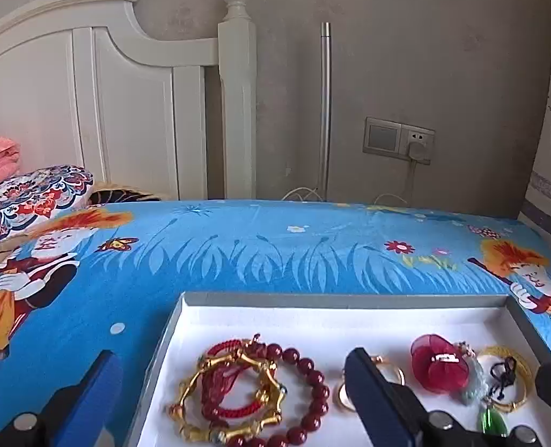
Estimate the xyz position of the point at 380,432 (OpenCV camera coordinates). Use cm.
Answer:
(3.0, 5.5, 7.4)

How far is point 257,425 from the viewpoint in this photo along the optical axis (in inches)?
5.96

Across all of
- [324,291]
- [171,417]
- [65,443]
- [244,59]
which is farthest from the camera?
[244,59]

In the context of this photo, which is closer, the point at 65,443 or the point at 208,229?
the point at 65,443

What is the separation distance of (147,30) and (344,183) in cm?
65.5

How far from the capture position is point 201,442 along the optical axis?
0.15 meters

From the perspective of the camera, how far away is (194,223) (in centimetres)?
39.4

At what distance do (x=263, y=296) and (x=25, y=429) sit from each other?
191 mm

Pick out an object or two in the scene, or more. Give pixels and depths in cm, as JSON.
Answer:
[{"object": "tray", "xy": [342, 302], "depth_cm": 23.8}]

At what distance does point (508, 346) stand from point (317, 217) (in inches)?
11.16

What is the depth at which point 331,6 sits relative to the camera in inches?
25.50

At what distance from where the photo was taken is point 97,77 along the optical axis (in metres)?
0.75

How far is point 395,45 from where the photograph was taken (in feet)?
2.16

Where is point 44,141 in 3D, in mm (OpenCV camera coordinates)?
(-719, -291, 851)

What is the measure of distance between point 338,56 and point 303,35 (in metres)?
0.09

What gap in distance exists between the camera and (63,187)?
0.58m

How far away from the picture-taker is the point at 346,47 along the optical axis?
68.4cm

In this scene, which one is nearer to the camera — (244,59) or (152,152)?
(244,59)
